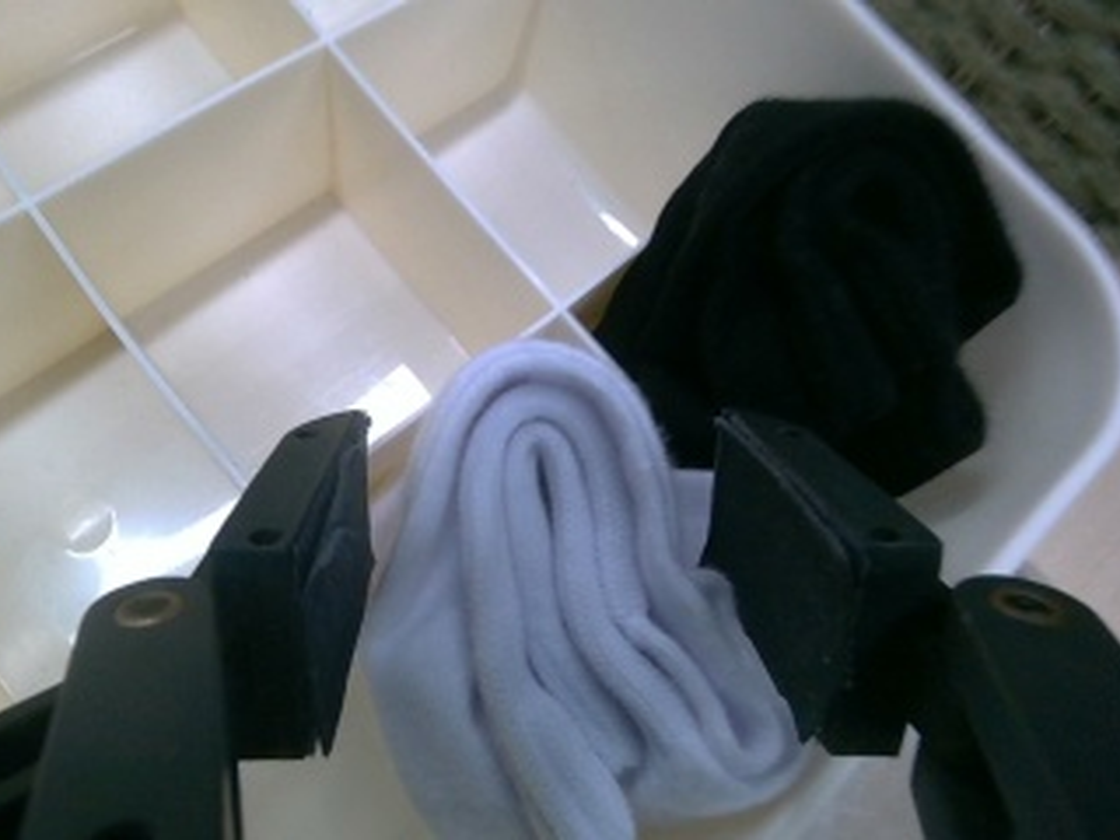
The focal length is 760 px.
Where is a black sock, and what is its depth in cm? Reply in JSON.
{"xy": [831, 278], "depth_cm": 10.9}
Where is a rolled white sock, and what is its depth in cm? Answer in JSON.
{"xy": [551, 593], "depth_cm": 9.5}
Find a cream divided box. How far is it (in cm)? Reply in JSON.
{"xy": [162, 225], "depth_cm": 14.2}
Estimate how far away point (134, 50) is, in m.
0.17
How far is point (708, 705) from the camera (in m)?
0.09
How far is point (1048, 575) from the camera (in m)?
0.19
